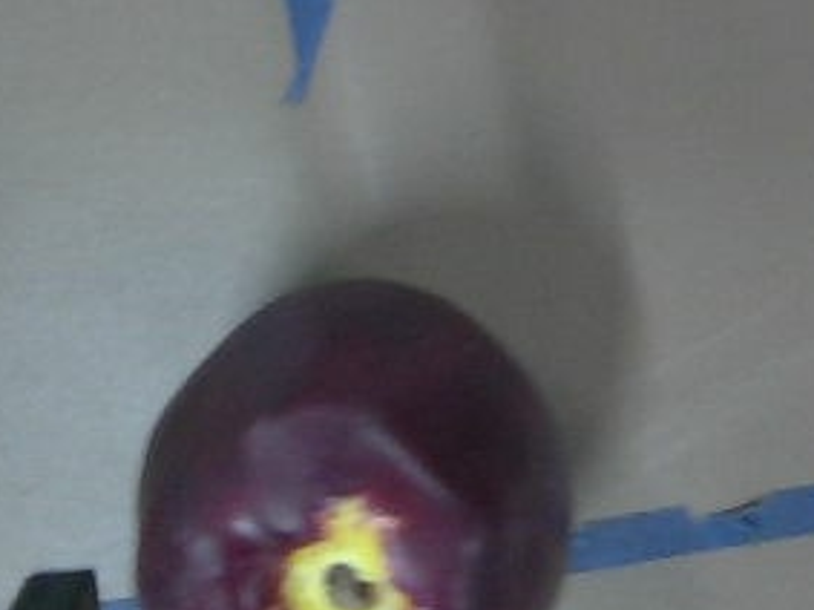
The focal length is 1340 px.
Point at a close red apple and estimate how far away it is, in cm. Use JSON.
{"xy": [352, 490], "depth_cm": 20.3}
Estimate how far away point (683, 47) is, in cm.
24.7
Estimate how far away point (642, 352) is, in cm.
25.0
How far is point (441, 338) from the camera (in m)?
0.222
